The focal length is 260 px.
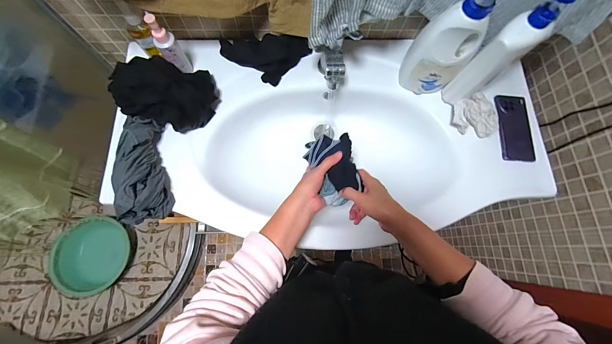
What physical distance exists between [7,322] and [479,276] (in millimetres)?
2002

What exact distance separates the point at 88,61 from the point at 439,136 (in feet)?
3.36

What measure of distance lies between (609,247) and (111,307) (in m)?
1.86

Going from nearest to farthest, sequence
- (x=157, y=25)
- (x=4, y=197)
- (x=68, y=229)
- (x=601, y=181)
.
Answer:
(x=4, y=197), (x=157, y=25), (x=601, y=181), (x=68, y=229)

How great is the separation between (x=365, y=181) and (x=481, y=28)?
0.34m

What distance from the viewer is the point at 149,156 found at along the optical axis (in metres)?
0.54

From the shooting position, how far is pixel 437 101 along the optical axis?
0.66 metres

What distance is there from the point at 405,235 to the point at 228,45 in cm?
59.5

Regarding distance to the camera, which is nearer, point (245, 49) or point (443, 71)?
point (443, 71)

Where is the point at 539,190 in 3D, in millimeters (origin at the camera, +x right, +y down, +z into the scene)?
(523, 42, 594)

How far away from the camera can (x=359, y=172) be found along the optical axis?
19.43 inches

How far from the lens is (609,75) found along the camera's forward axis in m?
0.60

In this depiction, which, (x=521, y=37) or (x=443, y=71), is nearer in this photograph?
(x=521, y=37)

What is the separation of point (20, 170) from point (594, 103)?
3.990 ft

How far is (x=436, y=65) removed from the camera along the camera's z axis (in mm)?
551

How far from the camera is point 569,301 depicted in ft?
2.31

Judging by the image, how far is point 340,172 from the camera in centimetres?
49.2

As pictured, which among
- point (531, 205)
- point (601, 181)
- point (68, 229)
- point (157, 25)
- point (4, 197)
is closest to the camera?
point (4, 197)

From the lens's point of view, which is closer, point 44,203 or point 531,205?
point 44,203

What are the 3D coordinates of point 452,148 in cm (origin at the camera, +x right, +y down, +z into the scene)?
(34.7, -5.5, 62.5)

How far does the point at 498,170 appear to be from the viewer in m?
0.61

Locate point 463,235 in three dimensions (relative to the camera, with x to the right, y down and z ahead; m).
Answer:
(0.677, 0.271, 1.137)

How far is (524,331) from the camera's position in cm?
30.7
